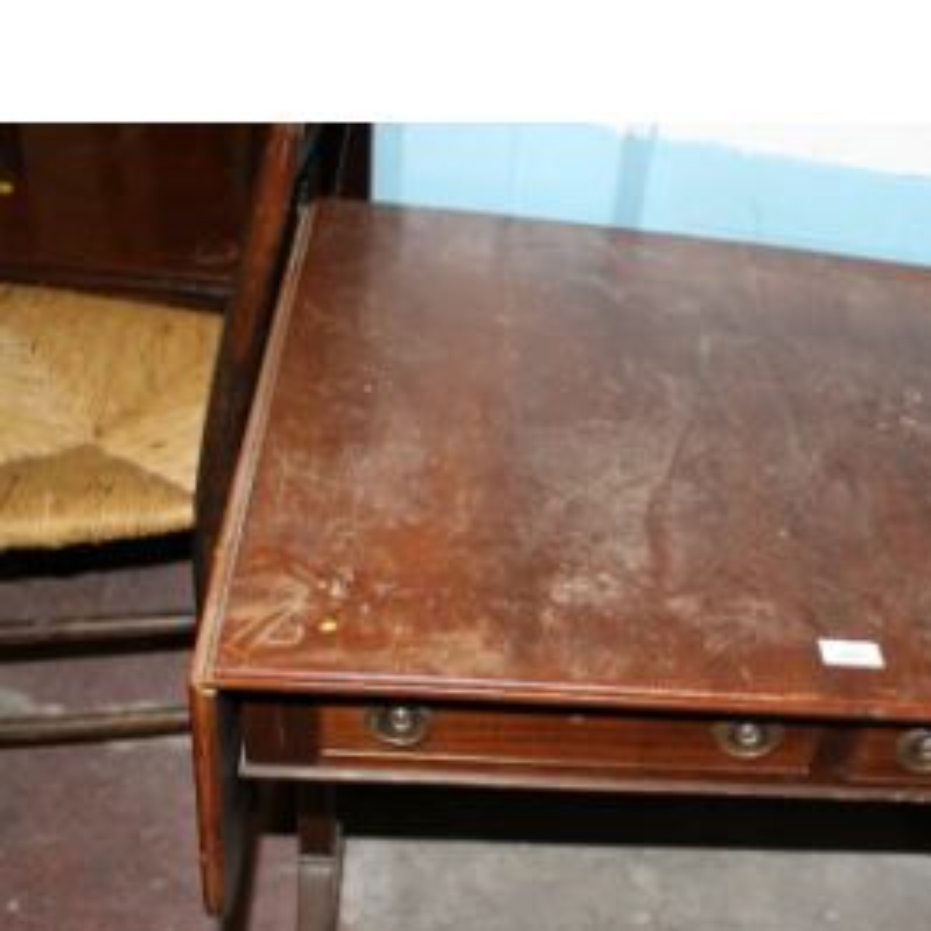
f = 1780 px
Straight-line distance, the mahogany sofa table near <750, 572> to the table drawer near <526, 740>?
0.20 m.
What's the distance to the mahogany sofa table from the camera position?
1.29 m.
From end to end, how long is the table drawer near <526, 740>?
0.40 m.
